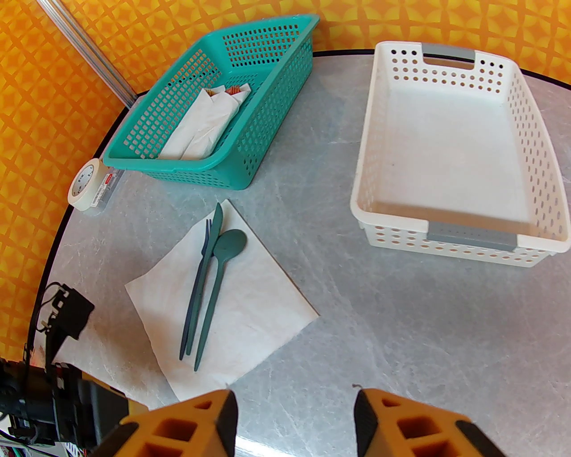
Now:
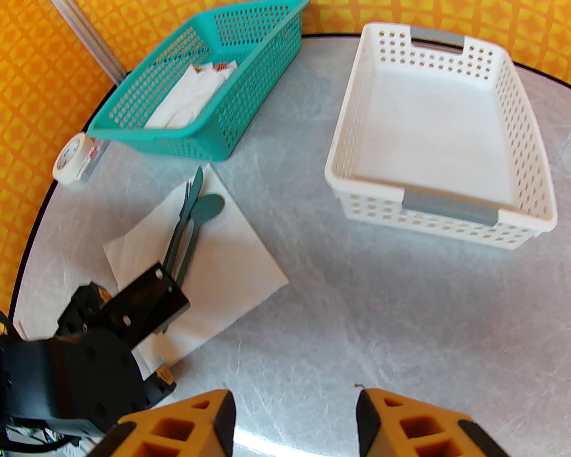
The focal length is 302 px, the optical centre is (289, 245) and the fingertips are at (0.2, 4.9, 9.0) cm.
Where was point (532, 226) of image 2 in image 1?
[548, 249]
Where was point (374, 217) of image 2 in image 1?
[398, 244]
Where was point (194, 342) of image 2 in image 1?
[226, 379]
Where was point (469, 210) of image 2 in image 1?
[490, 238]
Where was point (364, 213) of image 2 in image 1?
[388, 241]
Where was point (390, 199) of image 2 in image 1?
[414, 230]
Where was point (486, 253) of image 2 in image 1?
[505, 272]
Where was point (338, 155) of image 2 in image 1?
[361, 186]
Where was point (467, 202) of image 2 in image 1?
[488, 230]
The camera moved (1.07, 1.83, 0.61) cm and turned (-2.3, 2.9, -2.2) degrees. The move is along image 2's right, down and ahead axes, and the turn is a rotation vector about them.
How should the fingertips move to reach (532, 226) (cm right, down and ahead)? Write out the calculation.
Same point in image 1: (548, 249)
Lens distortion: too large to triangulate
Estimated depth ≈ 17.4 cm
Right of the camera ≈ 19.1 cm
Down from the camera ≈ -1.5 cm
Offset = (right, down, depth) - fingertips = (19.1, -1.5, 17.4) - (0.2, 4.9, 9.0) = (18.9, -6.4, 8.4) cm
Is that point where the fingertips would close? no
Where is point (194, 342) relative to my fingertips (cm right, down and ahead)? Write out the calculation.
Same point in image 1: (226, 379)
Lens distortion: too large to triangulate
Estimated depth ≈ 29.5 cm
Right of the camera ≈ -10.1 cm
Down from the camera ≈ 10.3 cm
Offset = (right, down, depth) - fingertips = (-10.1, 10.3, 29.5) - (0.2, 4.9, 9.0) = (-10.3, 5.4, 20.5) cm
Is that point where the fingertips would close? no
